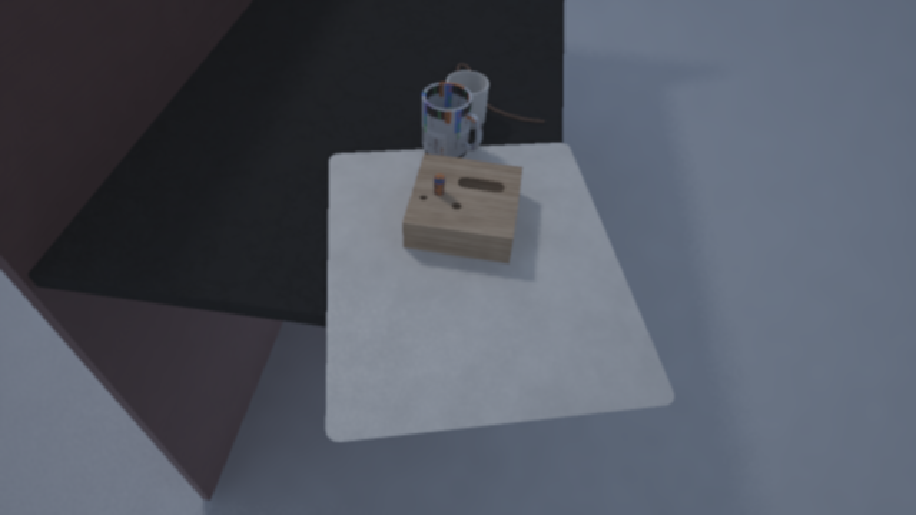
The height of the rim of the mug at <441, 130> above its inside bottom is 0.10 metres.
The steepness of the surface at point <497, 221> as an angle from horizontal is 0°.
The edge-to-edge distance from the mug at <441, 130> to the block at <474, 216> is 0.05 metres.
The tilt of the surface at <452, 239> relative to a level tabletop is 90°.
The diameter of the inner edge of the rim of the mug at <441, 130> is 0.07 metres.
